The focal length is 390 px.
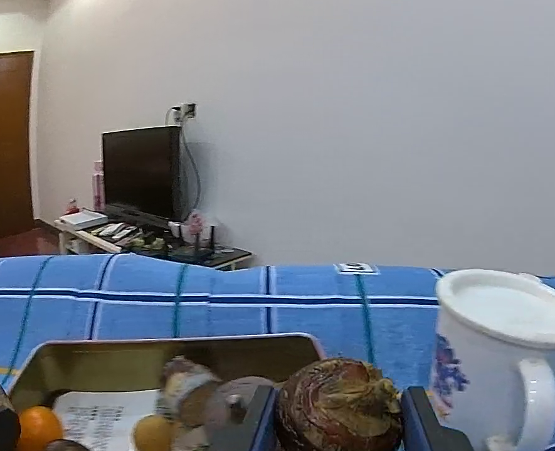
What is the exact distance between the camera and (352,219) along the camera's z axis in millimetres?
1322

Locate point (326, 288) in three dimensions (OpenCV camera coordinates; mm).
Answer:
(40, 52, 314)

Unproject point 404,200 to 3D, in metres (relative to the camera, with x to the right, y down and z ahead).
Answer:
(0.401, -0.088, 1.184)

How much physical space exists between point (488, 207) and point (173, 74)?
1.64 metres

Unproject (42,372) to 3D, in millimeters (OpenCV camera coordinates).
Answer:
(-173, 93, 224)

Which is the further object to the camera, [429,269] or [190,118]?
[190,118]

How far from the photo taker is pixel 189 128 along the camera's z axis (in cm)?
184.1

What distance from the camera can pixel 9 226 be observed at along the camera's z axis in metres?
3.67

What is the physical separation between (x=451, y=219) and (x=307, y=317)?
944mm

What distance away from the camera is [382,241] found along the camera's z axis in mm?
1257

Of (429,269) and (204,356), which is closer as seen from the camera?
(204,356)

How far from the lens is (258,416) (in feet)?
0.31

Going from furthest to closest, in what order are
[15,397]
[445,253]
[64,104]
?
[64,104] → [445,253] → [15,397]

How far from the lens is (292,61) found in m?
1.40

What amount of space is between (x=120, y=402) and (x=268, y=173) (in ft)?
4.43

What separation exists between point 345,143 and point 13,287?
3.779 ft

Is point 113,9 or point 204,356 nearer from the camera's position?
point 204,356

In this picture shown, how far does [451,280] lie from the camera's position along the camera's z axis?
22.4cm

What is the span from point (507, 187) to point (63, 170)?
11.234ft

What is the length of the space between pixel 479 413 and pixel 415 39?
119.0 cm

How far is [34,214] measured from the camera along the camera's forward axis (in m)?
3.91

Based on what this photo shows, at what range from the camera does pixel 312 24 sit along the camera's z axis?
1.32 m

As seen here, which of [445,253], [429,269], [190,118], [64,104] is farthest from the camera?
[64,104]
